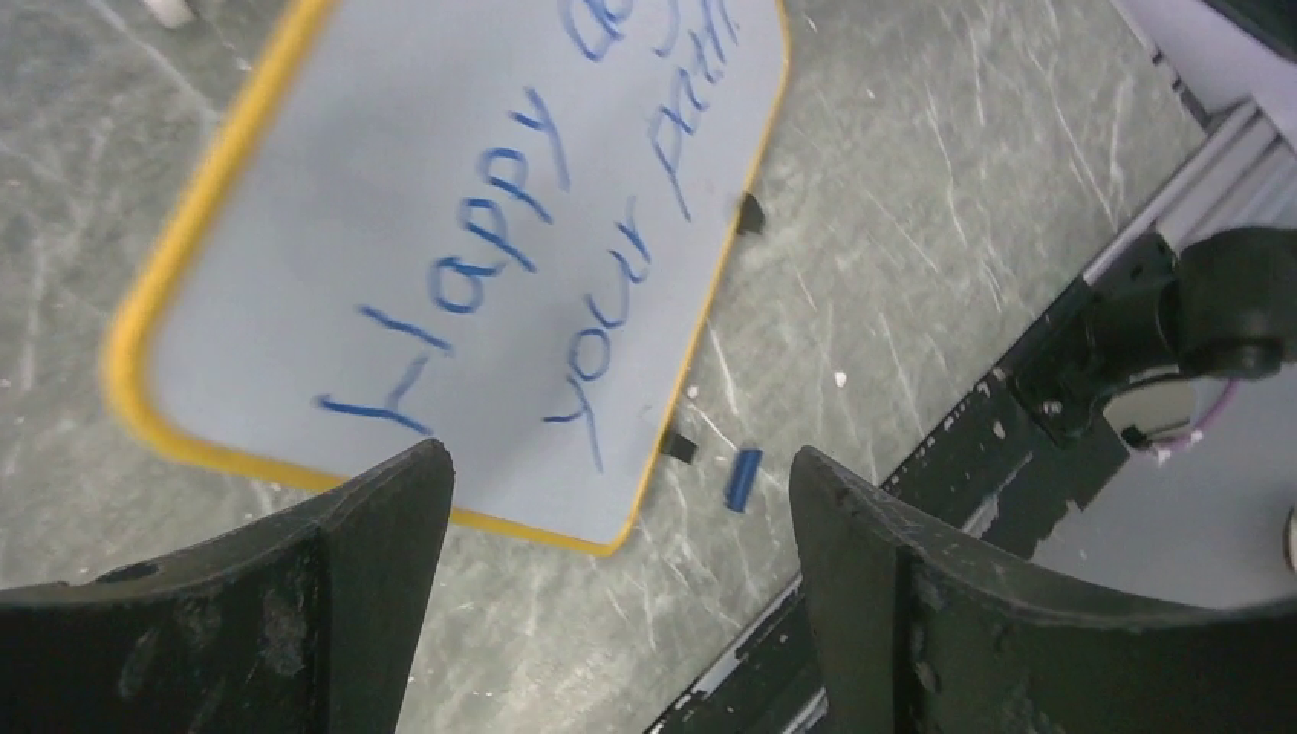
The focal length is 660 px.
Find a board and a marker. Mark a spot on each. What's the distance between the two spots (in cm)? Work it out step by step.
Board: pixel (435, 268), depth: about 21.0 cm
Marker: pixel (750, 454), depth: about 42.2 cm
Gap in the image plane: about 15.9 cm
Depth gap = 42.2 - 21.0 = 21.2 cm
Straight-line distance = sqrt(gap in the image plane^2 + depth gap^2) = sqrt(15.9^2 + 21.2^2) = 26.5 cm
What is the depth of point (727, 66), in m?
0.359
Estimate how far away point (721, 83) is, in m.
0.356
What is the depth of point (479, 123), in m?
0.213
